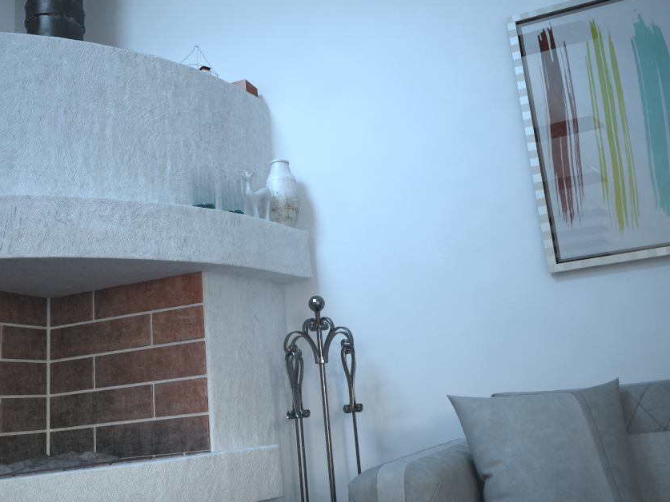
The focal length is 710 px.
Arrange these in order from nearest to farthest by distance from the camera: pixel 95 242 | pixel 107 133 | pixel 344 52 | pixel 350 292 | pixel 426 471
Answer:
pixel 426 471, pixel 95 242, pixel 107 133, pixel 350 292, pixel 344 52

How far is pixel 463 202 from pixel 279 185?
0.84m

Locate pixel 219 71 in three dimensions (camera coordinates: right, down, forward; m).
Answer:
(-0.61, -0.95, 3.75)

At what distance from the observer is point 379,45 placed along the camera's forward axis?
3.43 m

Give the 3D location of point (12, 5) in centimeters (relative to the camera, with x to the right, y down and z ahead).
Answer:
(-186, -142, 415)

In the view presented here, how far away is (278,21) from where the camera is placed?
3673 mm

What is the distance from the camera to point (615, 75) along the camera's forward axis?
116 inches

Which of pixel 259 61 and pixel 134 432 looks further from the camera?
pixel 259 61

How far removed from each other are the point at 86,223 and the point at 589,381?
2015mm

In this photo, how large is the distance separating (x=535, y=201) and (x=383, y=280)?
2.47 feet

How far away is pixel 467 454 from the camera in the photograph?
7.08 ft

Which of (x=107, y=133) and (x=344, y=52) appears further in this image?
(x=344, y=52)

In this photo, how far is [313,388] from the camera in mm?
3246

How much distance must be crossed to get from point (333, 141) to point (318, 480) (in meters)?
1.57

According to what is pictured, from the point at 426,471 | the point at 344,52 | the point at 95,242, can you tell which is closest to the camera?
the point at 426,471

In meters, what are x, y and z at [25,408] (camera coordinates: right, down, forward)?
(-1.26, 0.64, 2.95)

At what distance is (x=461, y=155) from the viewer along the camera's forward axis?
3.18m

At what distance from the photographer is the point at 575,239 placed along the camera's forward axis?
2.90 meters

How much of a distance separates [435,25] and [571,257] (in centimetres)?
128

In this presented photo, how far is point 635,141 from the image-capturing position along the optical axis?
2873 millimetres

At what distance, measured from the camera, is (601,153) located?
9.56ft

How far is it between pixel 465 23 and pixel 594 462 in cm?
214
